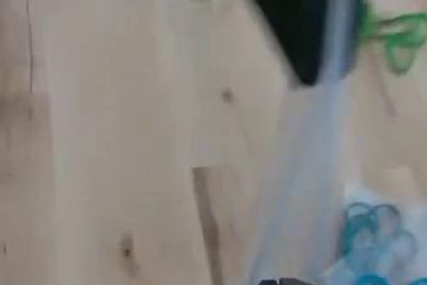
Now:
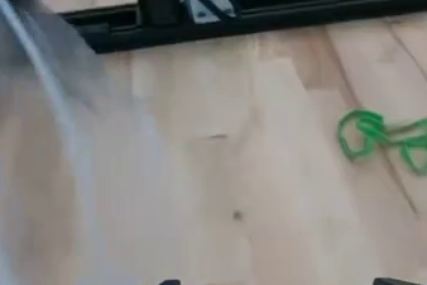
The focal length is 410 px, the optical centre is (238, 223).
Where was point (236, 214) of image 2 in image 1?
[226, 95]
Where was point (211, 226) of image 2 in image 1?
[200, 104]
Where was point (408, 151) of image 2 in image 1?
[392, 47]
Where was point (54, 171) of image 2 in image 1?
[1, 12]
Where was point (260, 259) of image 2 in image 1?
[251, 144]
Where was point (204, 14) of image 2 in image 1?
out of view
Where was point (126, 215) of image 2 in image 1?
[104, 82]
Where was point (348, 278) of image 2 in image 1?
[331, 170]
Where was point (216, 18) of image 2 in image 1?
out of view
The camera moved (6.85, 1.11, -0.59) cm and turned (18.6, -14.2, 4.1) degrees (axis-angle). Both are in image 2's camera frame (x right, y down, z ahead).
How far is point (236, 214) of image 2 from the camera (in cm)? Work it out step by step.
Same point in image 1: (226, 95)
Lens distortion: small
With the camera's turn undone = (226, 95) rotated by (-18.6, 14.2, -4.1) degrees = (324, 229)
Shift in x = 324 − 236 = 88 px
Pixels from centre = 324 − 238 = 86 px
Depth = (focal length × move right − pixels from centre × move ahead) ÷ shift = (410 × 6.85 − 86 × (-0.59)) ÷ 88 = (2808.5 − (-50.74)) ÷ 88 = 2859.24 ÷ 88 = 32.5 cm
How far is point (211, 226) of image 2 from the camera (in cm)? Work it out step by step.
Same point in image 1: (200, 104)
Lens distortion: small
With the camera's turn undone = (200, 104) rotated by (-18.6, 14.2, -4.1) degrees = (299, 240)
Shift in x = 299 − 211 = 88 px
Pixels from centre = 299 − 238 = 61 px
Depth = (focal length × move right − pixels from centre × move ahead) ÷ shift = (410 × 6.85 − 61 × (-0.59)) ÷ 88 = (2808.5 − (-35.99)) ÷ 88 = 2844.49 ÷ 88 = 32.3 cm
